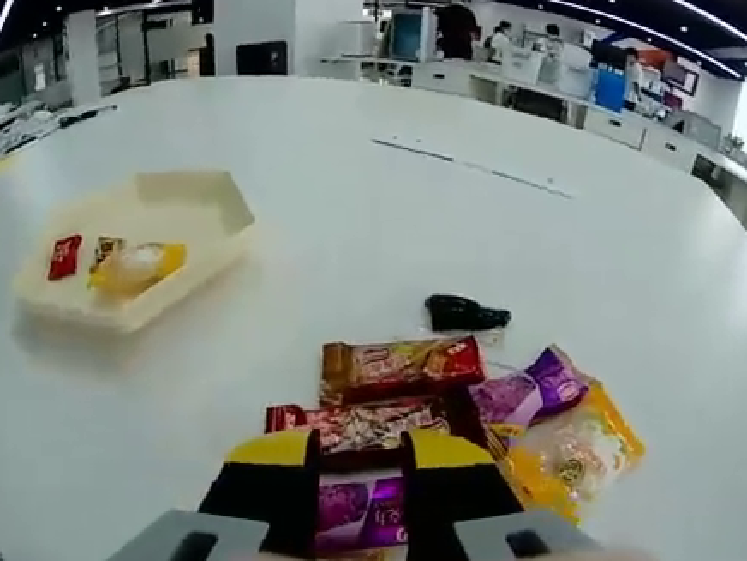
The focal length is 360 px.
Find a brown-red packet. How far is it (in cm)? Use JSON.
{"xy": [393, 367], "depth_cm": 17.1}
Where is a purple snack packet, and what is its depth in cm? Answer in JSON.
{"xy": [549, 388], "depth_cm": 15.6}
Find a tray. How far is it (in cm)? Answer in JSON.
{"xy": [196, 208], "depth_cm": 30.5}
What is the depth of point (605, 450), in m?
0.13
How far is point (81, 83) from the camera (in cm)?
481.9
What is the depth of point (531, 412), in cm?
14.6
